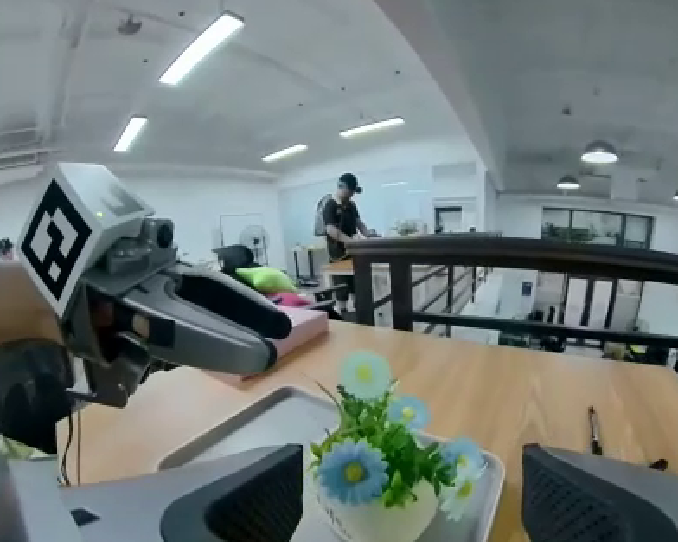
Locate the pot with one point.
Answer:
(376,516)

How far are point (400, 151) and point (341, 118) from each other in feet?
4.778

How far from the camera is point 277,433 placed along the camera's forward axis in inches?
14.31

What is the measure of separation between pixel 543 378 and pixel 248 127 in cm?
673.2

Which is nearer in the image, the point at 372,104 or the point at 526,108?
the point at 526,108

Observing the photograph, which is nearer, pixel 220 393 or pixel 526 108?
pixel 220 393

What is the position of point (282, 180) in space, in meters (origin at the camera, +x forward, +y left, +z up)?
(6.911, 1.474, 2.299)

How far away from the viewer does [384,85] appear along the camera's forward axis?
163.45 inches

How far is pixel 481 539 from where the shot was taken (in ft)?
0.457

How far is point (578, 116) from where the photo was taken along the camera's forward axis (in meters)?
3.283

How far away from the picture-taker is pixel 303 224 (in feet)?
22.040

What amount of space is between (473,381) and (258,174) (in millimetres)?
6972

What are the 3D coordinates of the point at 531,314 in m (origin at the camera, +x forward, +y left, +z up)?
(6.300, -5.660, -1.133)

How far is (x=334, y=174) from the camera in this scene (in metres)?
6.080

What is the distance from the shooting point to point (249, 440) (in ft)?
1.164

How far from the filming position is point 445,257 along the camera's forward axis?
0.678 m

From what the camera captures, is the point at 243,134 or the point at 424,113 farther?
the point at 243,134

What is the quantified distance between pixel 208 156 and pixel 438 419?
662.1 cm
